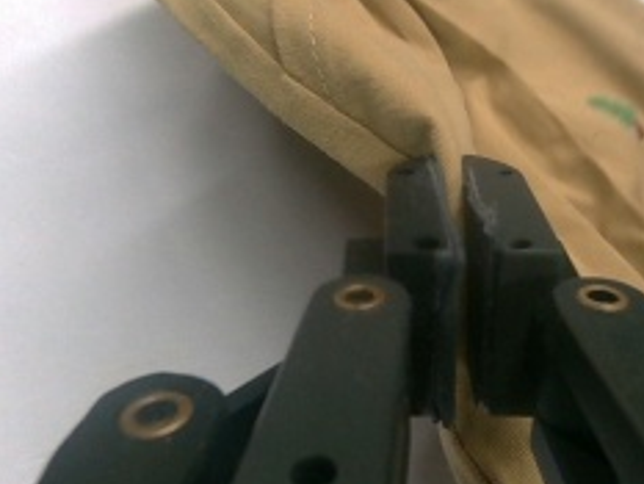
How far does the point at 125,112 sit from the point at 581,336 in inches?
7.10

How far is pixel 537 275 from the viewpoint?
0.08 m

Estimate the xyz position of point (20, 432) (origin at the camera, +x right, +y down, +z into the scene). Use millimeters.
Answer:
(-73, 47, 156)

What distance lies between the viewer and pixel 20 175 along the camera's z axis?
19.3 centimetres

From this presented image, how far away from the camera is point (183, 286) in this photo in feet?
0.60

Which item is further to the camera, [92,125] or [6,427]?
[92,125]

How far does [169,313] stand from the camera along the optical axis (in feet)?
0.58

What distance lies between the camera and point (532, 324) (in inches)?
3.35

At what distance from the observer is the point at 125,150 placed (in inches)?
8.02

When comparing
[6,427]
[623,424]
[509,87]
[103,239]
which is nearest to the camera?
[623,424]

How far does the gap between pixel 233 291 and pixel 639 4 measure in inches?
10.04

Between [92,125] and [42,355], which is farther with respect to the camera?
[92,125]

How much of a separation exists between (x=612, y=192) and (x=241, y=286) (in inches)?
5.63

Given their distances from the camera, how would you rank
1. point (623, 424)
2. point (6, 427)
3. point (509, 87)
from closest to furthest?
point (623, 424), point (6, 427), point (509, 87)

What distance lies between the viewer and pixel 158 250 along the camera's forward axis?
0.615 ft

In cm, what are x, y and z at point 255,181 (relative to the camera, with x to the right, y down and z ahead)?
(-2.1, -2.0, 20.7)

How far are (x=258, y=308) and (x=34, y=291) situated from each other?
60 mm

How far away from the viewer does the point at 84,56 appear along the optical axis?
22.0cm

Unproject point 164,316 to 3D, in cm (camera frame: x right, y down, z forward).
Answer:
(-4.4, 2.1, 17.7)

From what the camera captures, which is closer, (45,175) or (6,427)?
(6,427)

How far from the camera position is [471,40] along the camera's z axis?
0.812 ft

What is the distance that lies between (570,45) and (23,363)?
0.813ft
